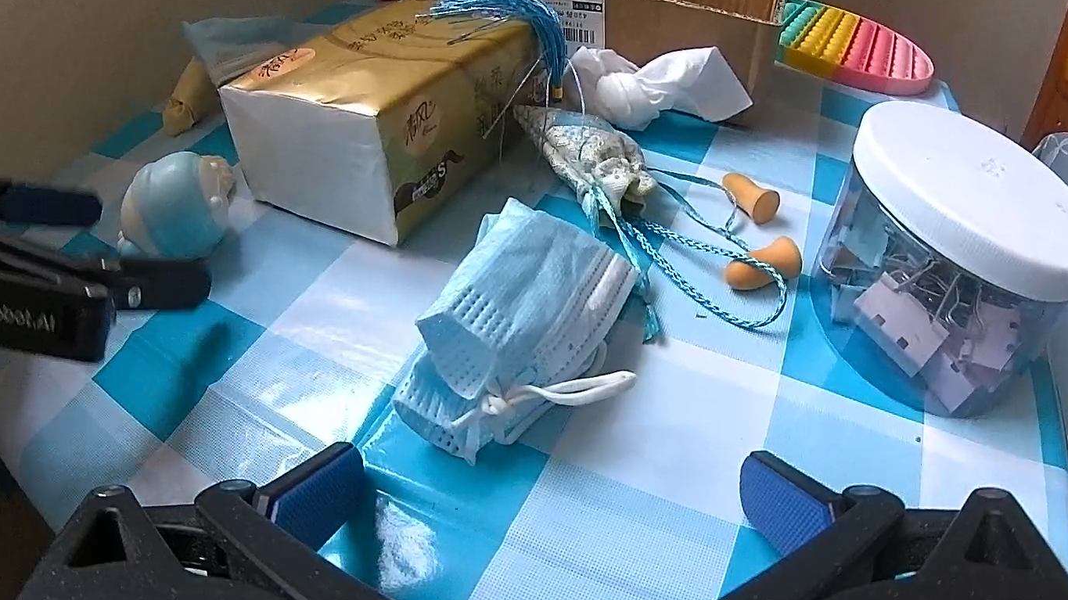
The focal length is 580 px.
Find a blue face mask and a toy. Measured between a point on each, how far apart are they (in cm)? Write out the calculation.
Blue face mask: pixel (515, 330), depth ≈ 14.3 cm
Toy: pixel (175, 203), depth ≈ 18.5 cm
Difference in the image plane ≈ 14.4 cm
Depth difference = 18.5 − 14.3 = 4.2 cm
Straight-line distance = √(difference in the image plane² + depth difference²) = √(14.4² + 4.2²) = 15.0 cm
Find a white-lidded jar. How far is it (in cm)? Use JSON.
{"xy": [958, 249], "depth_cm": 13.1}
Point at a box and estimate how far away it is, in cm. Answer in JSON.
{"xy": [362, 126], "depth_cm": 18.0}
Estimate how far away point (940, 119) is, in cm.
17.4
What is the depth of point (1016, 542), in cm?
6.3
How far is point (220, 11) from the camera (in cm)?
36.0
